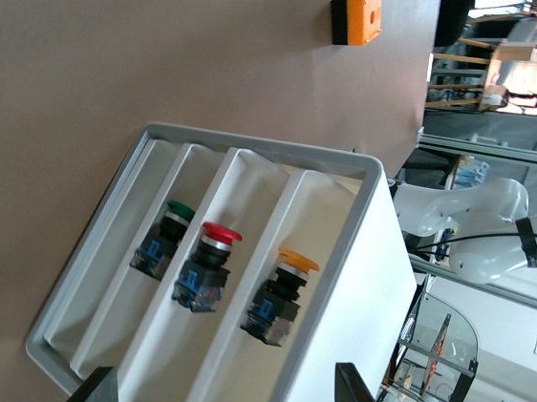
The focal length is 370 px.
Input: Which sideways direction is toward the orange-capped button at column 280, row 290 for the gripper, left or right?
Output: right
Input: How do I get the orange-capped button at column 280, row 290 to the location of the red-capped at column 204, row 266? Answer in camera directions: left/right, up/down, forward/back.
Output: 0.065 m left, 0.019 m up, 0.014 m forward
